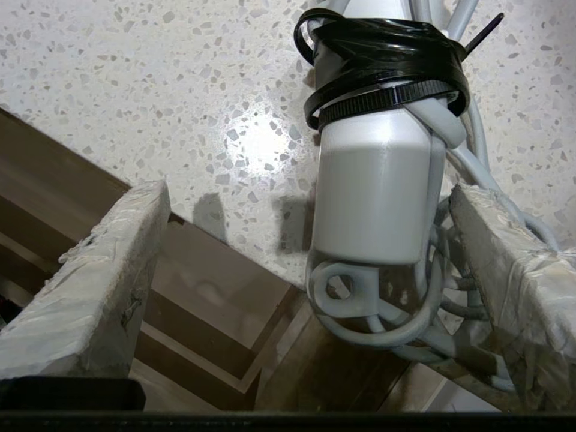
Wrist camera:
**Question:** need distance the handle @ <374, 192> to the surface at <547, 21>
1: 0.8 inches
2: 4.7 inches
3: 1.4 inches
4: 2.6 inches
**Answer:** 2

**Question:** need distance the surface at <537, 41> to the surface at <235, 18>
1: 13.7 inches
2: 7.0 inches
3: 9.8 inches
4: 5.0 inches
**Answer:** 4

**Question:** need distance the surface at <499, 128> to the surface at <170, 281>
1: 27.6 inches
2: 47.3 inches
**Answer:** 1

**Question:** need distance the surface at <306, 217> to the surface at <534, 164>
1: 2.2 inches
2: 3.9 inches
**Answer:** 2

